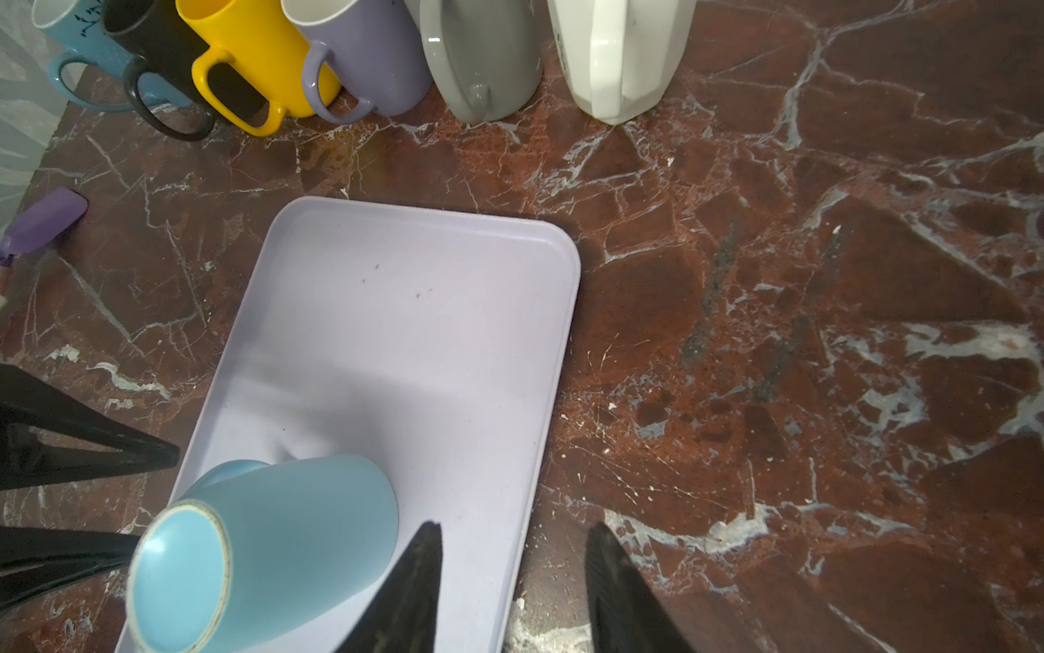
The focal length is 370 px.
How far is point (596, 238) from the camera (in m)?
0.250
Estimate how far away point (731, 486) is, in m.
0.198
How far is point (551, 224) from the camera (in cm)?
24.4
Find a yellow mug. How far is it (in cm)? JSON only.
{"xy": [255, 42], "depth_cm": 27.9}
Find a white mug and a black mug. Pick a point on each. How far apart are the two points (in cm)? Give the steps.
White mug: pixel (621, 39), depth ≈ 16.3 cm
Black mug: pixel (147, 25), depth ≈ 29.4 cm
Gap across the image ≈ 35.6 cm
Depth gap = 29.4 - 16.3 = 13.1 cm
Distance = √(gap across the image² + depth gap²) = √(35.6² + 13.1²) = 37.9 cm
